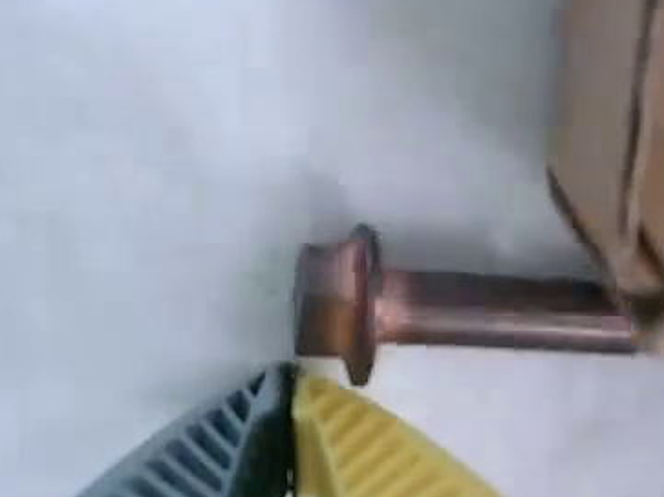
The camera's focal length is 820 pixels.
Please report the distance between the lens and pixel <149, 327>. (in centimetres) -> 12.4
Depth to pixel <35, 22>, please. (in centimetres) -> 10.8
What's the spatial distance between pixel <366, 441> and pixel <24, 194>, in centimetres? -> 5.9
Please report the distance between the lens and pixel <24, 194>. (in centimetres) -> 11.7
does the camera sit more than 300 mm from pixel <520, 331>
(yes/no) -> No.
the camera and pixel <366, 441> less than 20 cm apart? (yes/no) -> Yes.
